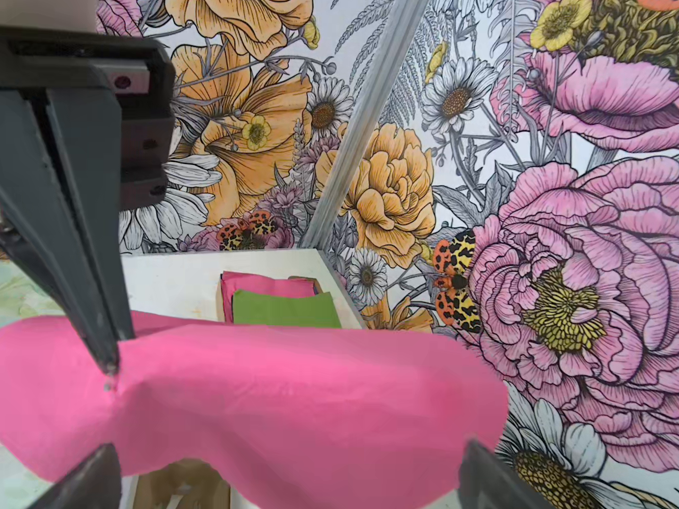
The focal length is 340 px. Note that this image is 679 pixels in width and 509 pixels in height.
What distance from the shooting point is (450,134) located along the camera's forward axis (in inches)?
24.21

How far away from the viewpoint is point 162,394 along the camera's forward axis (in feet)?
0.316

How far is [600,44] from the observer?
455 millimetres

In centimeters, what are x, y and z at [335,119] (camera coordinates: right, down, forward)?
(-1.4, -26.5, 73.8)

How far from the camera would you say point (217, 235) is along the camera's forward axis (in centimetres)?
78.1

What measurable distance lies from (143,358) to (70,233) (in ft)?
0.134

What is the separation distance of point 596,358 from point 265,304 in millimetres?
476

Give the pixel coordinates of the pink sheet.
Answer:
(287,419)

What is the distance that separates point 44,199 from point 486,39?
628mm

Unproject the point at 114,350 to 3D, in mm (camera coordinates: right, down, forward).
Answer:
(-69, 28, 95)

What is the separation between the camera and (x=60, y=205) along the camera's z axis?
8.9cm

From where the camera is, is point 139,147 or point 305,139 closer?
point 139,147

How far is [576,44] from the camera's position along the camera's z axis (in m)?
0.473

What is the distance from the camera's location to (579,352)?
471 millimetres

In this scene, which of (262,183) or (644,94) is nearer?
(644,94)

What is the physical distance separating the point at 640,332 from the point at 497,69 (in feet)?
1.205

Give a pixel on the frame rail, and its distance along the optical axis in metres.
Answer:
(365, 117), 0.750 metres

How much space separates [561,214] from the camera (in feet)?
1.602

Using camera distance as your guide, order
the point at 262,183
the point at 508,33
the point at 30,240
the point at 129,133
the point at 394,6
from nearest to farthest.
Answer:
the point at 30,240, the point at 129,133, the point at 508,33, the point at 394,6, the point at 262,183
